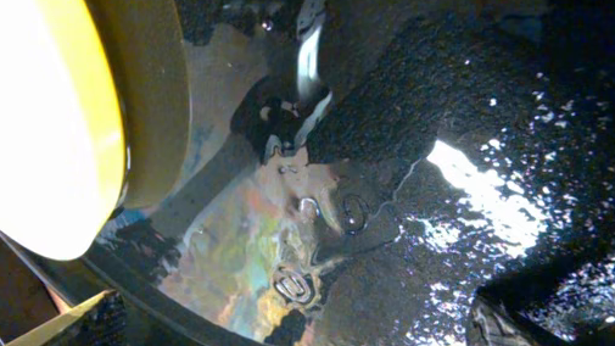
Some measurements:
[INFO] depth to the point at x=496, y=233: 3.4 inches
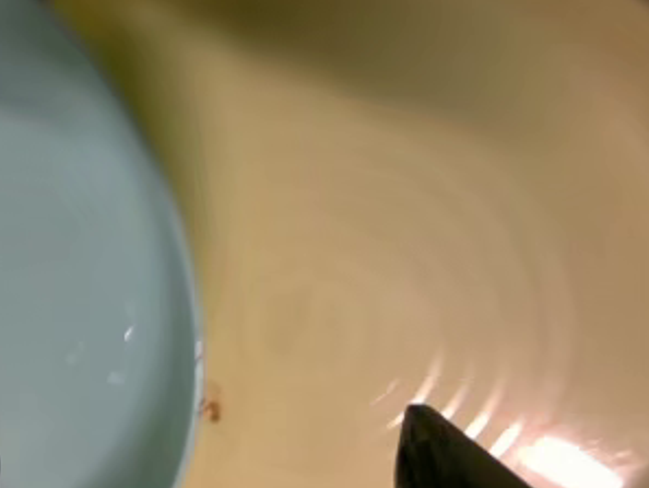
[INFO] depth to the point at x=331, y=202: 6.6 inches
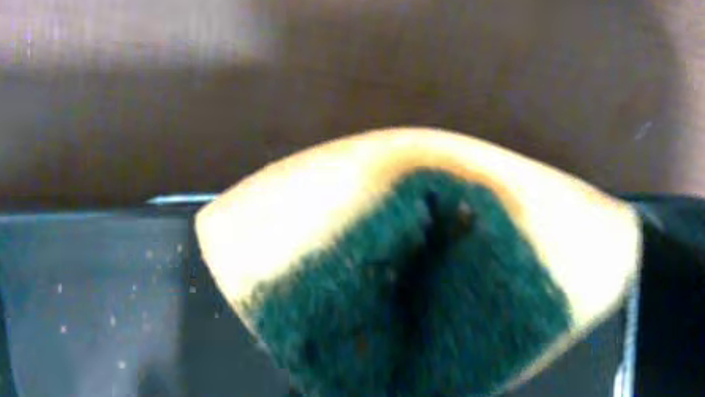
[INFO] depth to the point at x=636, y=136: 4.3 inches
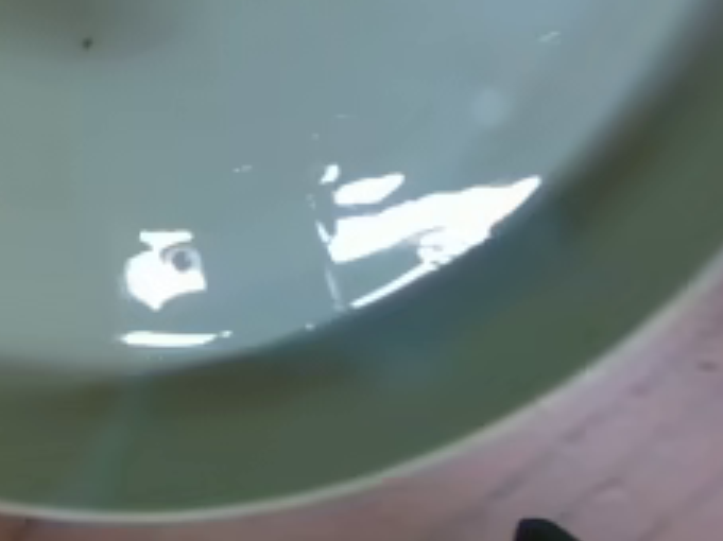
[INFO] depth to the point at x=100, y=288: 6.0 inches
